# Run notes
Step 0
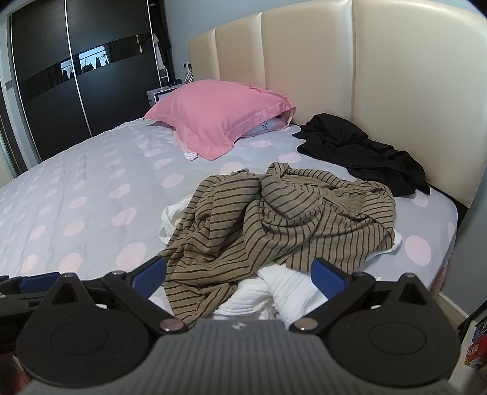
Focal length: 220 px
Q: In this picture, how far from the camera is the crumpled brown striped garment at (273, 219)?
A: 31.4cm
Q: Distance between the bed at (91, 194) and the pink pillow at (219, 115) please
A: 50.1cm
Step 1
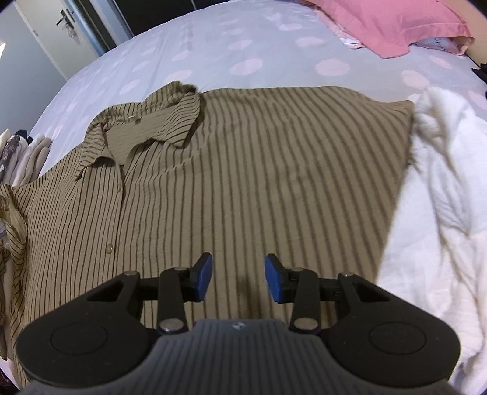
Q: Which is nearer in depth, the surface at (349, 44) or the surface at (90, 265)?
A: the surface at (90, 265)
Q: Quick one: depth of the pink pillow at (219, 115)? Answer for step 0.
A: 75.6cm
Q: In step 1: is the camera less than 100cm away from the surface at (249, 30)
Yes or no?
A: yes
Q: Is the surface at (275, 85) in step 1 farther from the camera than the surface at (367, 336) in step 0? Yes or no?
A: yes
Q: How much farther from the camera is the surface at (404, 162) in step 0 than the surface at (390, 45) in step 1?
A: 12.4cm
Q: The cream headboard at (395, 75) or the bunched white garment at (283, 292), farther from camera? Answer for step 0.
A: the cream headboard
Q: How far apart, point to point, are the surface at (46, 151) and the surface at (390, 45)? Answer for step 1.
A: 95.1cm
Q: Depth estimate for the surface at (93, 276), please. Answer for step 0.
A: 36.8cm
